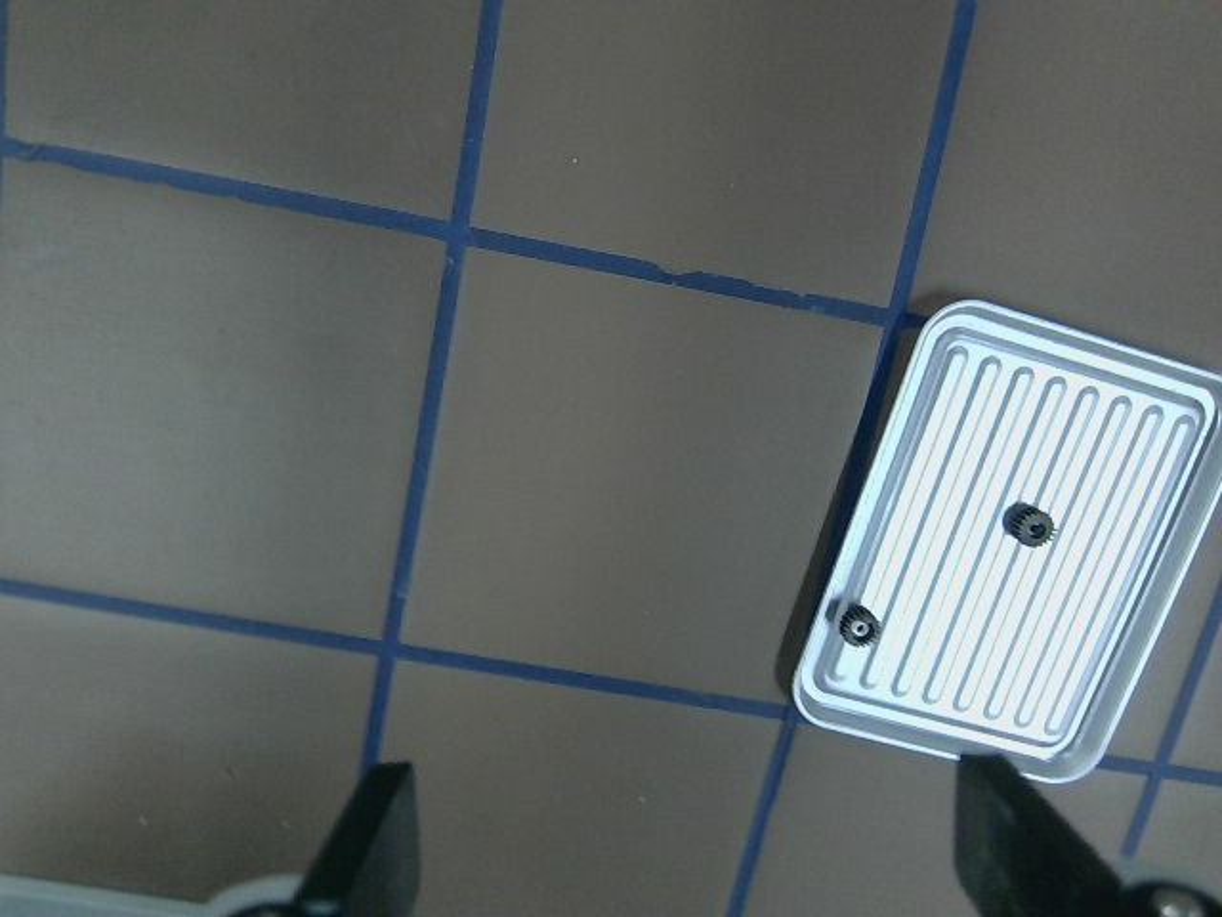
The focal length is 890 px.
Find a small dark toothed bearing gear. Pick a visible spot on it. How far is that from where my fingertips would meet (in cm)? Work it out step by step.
Where the fingertips would meet: pixel (680, 778), depth ≈ 16.0 cm
Small dark toothed bearing gear: pixel (1028, 524), depth ≈ 50.2 cm
Ahead = object depth - fingertip depth = 50.2 - 16.0 = 34.2 cm
Right of the fingertips ≈ 22.2 cm
Down from the fingertips ≈ -2.0 cm
Straight-line distance = √(ahead² + right² + down²) = √(34.2² + 22.2² + (-2.0)²) = 40.8 cm
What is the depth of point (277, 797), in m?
0.535
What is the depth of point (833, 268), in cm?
47.6
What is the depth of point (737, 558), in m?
0.511
